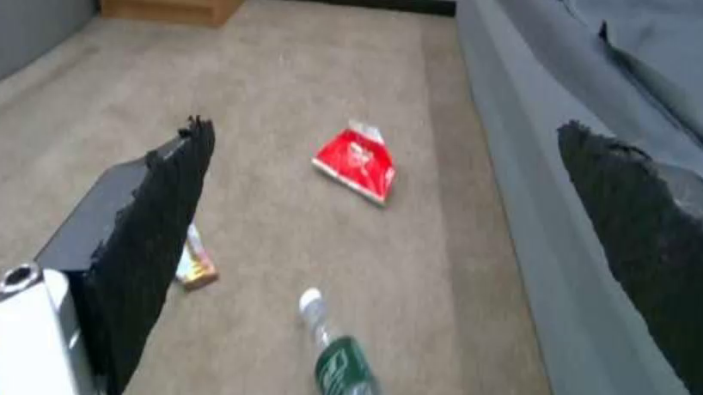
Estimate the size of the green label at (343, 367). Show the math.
Real span ≈ 5.7 cm
Opposite edges: (318, 385), (362, 355)
Span in pixels = sqrt((362 - 318)^2 + (385 - 355)^2) = 53 px
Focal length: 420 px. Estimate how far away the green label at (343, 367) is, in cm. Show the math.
Distance from the camera = focal length * real span / span in pixels = 420 * 5.7 / 53 = 45.2 cm
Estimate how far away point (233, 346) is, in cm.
54.1
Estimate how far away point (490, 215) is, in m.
0.766
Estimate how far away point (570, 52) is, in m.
0.499
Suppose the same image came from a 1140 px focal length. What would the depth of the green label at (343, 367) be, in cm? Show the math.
Distance from the camera = focal length * real span / span in pixels = 1140 * 5.7 / 53 = 122.6 cm
